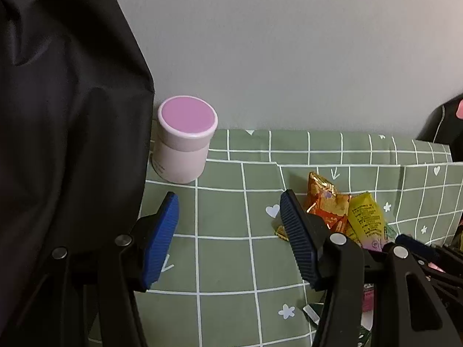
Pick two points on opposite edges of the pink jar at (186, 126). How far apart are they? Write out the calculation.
Physical size ≈ 8.1 cm
Edges: (179, 183), (190, 96)
Size in the image = √((190 − 179)² + (183 − 96)²) = 88 px
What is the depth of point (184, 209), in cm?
19.4
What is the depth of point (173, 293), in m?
0.141
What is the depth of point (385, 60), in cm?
19.2
